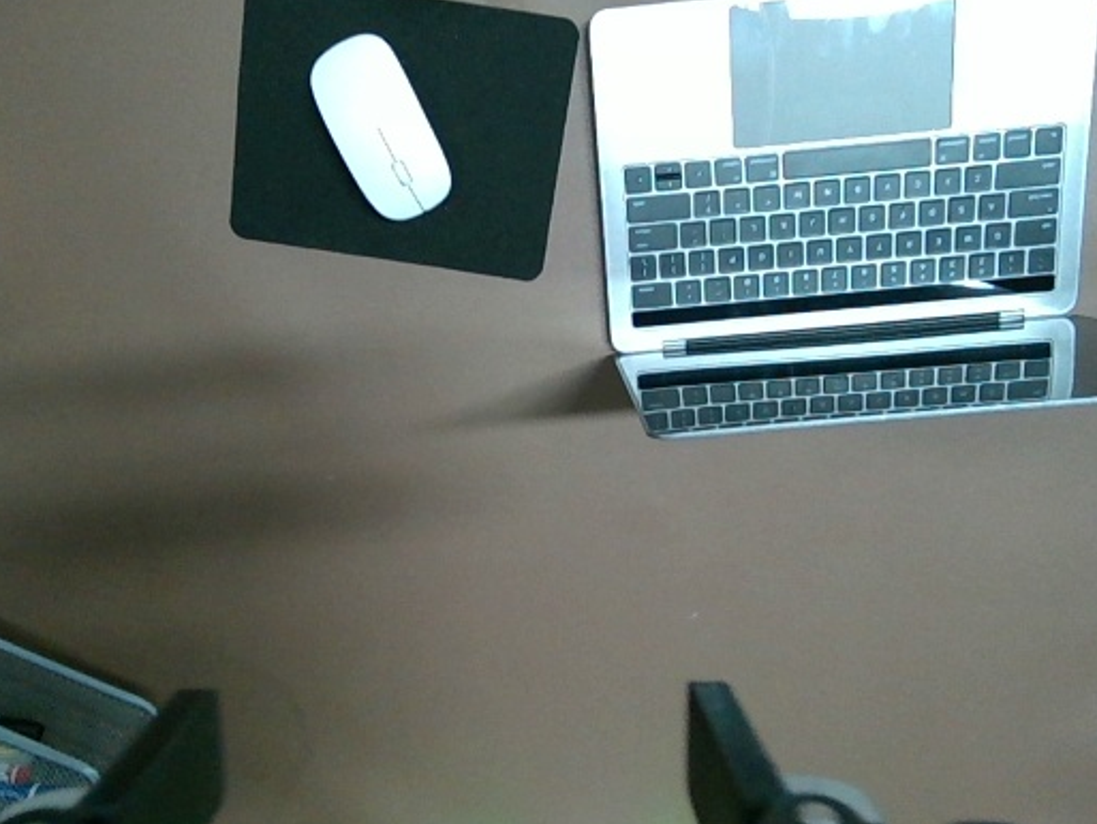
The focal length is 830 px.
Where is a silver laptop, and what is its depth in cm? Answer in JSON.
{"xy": [841, 172], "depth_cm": 51.6}
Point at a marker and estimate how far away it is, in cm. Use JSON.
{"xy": [16, 726], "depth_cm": 59.1}
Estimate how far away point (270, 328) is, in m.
0.555
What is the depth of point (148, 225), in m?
0.540
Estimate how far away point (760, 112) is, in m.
0.508
